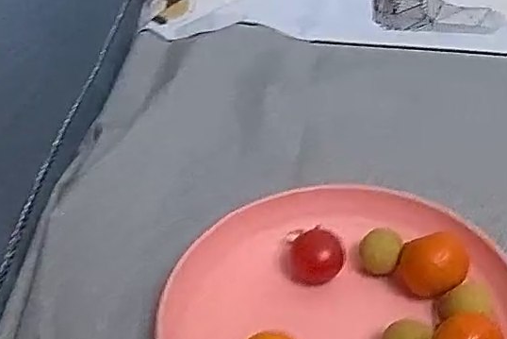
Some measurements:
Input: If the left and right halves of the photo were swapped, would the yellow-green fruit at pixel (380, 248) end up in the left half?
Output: Yes.
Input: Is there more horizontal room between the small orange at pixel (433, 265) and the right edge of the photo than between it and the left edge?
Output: No.
